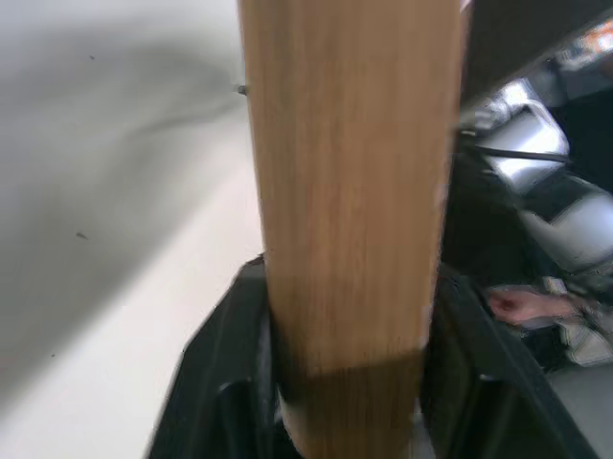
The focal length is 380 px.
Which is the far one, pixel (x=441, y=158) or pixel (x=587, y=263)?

Pixel (x=587, y=263).

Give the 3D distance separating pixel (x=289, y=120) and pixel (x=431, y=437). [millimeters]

Roughly 64 mm.

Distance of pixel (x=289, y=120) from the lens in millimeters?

Roughly 60 mm.

